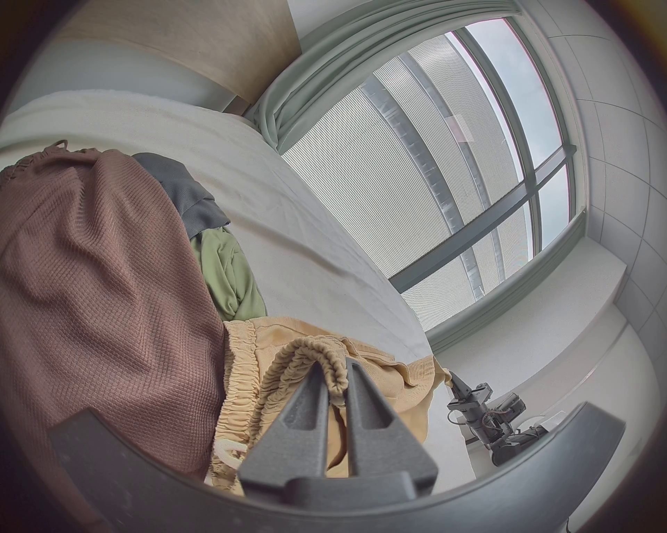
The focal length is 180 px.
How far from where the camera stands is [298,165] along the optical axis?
1000 millimetres

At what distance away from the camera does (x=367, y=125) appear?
0.88 m

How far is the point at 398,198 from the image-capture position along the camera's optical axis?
44.52 inches

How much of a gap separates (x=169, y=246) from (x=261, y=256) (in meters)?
0.18

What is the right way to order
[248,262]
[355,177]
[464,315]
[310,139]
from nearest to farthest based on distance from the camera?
[248,262]
[310,139]
[355,177]
[464,315]

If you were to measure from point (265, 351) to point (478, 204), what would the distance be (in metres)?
1.68

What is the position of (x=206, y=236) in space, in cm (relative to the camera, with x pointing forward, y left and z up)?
(15.7, 12.6, 3.1)

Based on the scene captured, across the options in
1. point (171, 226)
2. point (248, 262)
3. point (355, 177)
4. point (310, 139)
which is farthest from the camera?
point (355, 177)

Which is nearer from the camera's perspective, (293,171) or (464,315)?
(293,171)

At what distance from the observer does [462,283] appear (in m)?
1.43

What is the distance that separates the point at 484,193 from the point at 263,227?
1.62m

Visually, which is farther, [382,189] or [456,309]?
[456,309]

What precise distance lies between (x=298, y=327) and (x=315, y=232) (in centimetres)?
41.7

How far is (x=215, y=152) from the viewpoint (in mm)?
327

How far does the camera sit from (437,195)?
3.679 ft

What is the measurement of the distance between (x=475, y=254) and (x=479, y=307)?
0.60 metres

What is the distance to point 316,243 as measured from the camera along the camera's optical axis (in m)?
0.53

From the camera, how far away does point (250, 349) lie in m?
0.14

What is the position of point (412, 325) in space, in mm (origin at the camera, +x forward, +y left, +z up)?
(1094, -532, -386)

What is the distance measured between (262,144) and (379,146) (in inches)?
26.82

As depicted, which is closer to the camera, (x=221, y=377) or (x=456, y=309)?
(x=221, y=377)

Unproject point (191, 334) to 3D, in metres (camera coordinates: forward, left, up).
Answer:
(0.109, 0.106, -0.051)

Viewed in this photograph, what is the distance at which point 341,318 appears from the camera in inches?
15.42
